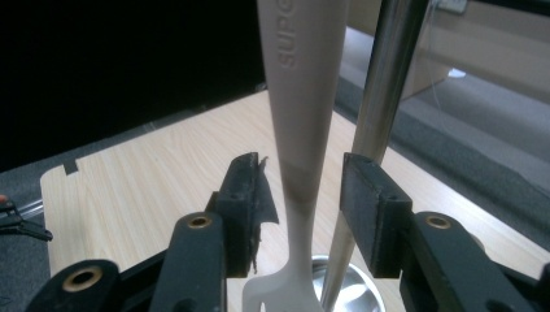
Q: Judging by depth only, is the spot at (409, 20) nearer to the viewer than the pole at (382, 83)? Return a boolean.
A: true
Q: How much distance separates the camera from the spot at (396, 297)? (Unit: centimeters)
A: In camera coordinates, the spot at (396, 297) has a depth of 37 cm.
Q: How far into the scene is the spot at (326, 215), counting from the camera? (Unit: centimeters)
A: The camera is separated from the spot at (326, 215) by 46 cm.
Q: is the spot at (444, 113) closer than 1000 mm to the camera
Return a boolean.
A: false
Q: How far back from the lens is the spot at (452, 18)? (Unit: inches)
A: The spot at (452, 18) appears at a camera distance of 61 in.
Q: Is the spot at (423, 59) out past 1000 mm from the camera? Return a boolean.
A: true
